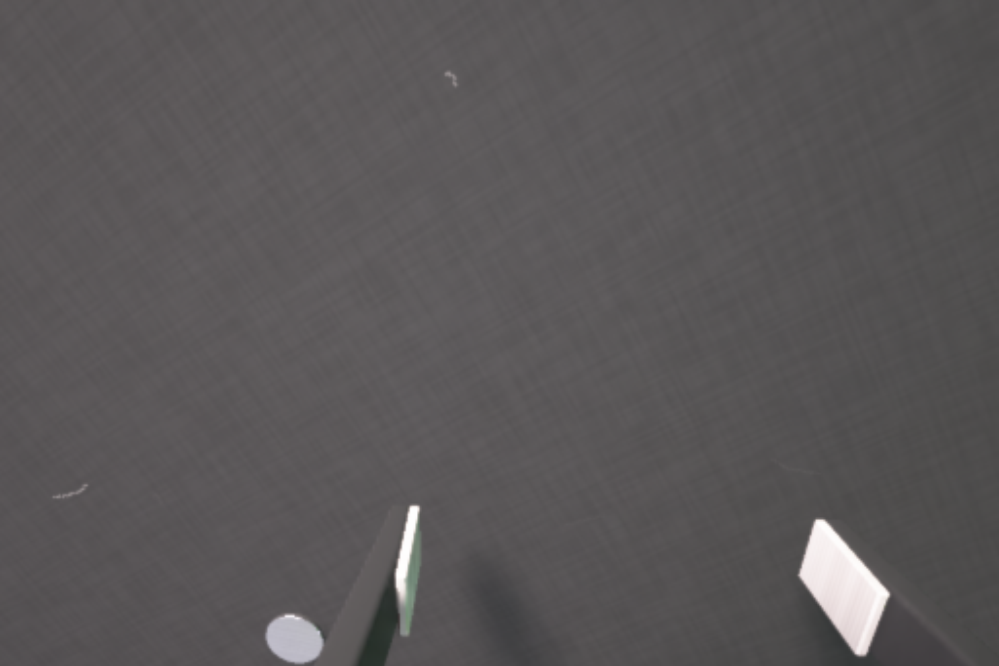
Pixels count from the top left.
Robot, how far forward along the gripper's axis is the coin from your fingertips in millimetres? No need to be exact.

26 mm.

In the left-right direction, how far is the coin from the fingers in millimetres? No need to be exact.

102 mm left.

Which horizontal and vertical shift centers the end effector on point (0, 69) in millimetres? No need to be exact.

169 mm left and 118 mm up.

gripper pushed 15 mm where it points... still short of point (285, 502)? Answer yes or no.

Yes.

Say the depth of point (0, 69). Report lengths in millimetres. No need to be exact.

149 mm.

